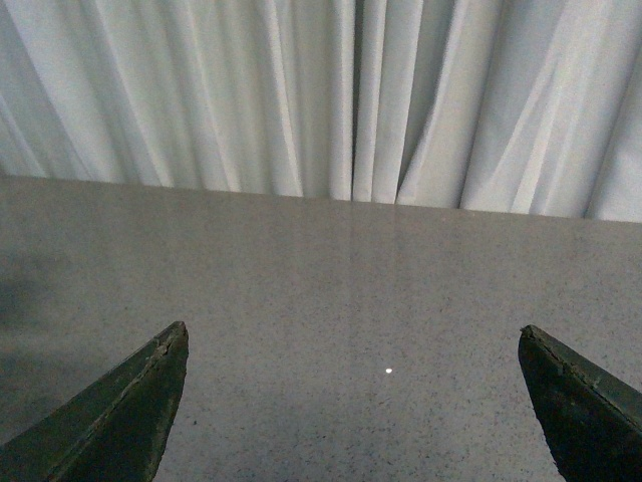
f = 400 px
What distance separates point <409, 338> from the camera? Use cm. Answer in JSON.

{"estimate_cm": 40.8}

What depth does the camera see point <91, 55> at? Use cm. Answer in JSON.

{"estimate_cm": 65.5}

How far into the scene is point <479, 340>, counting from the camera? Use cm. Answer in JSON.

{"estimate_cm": 40.2}

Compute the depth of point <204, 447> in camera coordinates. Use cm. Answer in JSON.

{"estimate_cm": 31.5}

